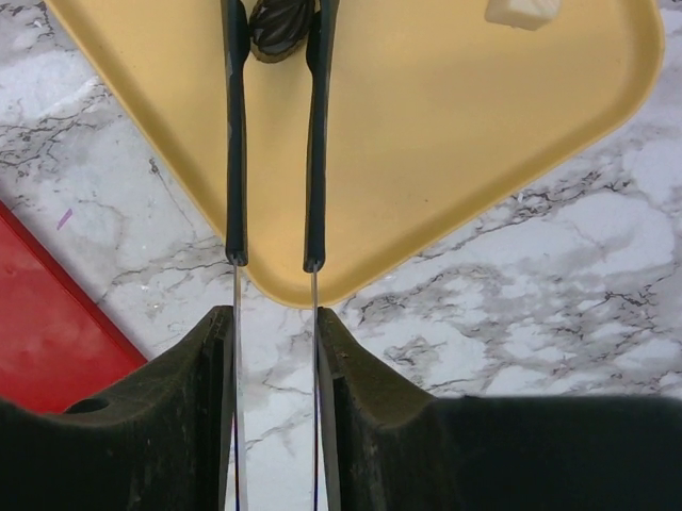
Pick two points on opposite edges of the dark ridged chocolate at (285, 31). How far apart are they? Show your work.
Physical size ≈ 2.1 cm
Endpoints: (250, 31), (308, 31)
Size in the image = 308 - 250 = 58 px
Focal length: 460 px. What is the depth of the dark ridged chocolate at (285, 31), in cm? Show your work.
Depth = focal length · physical size / size in the image = 460 · 2.1 / 58 = 16.7 cm
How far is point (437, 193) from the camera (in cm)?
23.3
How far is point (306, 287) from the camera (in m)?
0.24
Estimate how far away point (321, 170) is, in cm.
14.6
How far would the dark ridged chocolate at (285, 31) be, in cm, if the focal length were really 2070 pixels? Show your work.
Depth = focal length · physical size / size in the image = 2070 · 2.1 / 58 = 74.9 cm
